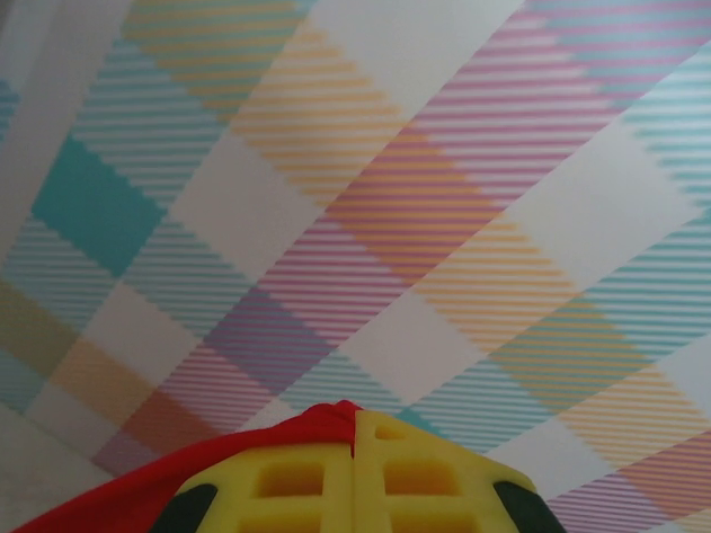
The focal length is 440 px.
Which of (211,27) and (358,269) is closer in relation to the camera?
(211,27)

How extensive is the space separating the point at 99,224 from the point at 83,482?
31.8 centimetres

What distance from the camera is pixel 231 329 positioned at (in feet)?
1.254

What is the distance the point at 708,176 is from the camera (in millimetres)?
271

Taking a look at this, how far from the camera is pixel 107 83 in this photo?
0.971 feet

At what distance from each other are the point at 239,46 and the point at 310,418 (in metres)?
0.259

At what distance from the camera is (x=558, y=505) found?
0.427 metres

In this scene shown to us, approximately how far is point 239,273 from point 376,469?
0.303 m

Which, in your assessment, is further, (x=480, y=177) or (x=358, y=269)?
(x=358, y=269)

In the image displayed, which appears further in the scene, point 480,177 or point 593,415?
point 593,415

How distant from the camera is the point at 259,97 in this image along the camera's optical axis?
28.7cm

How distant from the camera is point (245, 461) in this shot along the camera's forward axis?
2.71 inches

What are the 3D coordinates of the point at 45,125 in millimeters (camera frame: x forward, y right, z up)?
(317, -226, 103)

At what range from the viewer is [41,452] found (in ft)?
1.548

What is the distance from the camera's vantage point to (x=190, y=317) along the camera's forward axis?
1.253ft

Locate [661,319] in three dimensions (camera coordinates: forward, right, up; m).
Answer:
(0.319, 0.222, -0.038)

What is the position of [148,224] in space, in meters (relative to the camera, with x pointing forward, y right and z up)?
(0.344, -0.163, 0.033)

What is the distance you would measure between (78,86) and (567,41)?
1.031 ft

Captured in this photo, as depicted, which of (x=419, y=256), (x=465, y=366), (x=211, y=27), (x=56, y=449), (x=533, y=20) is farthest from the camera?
(x=56, y=449)

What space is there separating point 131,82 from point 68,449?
423mm

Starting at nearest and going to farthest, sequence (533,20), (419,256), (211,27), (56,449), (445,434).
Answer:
(533,20) → (211,27) → (419,256) → (445,434) → (56,449)

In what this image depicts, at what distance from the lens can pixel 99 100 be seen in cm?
30.2

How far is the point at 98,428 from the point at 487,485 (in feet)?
1.743
